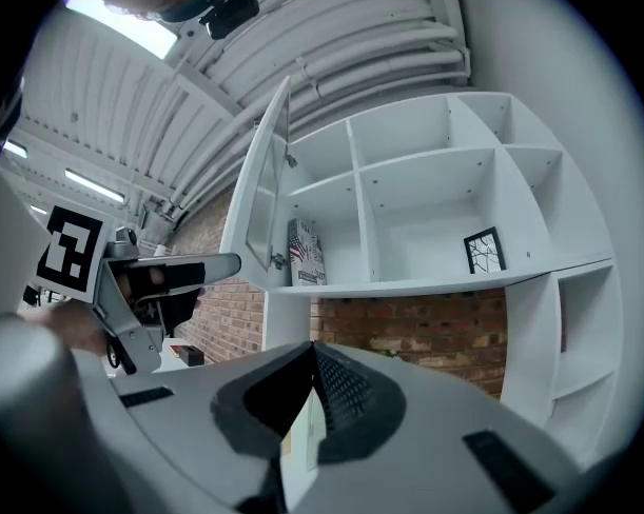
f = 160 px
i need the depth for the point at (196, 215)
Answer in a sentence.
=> I'd estimate 194.6 cm.
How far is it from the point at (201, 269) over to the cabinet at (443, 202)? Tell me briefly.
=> 68.6 cm or so.
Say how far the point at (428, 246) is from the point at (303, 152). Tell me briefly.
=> About 64.5 cm, straight-line.
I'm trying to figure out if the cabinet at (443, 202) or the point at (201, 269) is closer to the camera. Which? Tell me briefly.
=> The point at (201, 269).
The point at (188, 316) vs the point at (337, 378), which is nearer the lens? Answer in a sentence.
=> The point at (337, 378) is closest.
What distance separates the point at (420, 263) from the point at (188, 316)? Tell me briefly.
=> About 59.2 cm, straight-line.
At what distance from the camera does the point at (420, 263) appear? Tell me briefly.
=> Roughly 48.3 cm from the viewpoint.
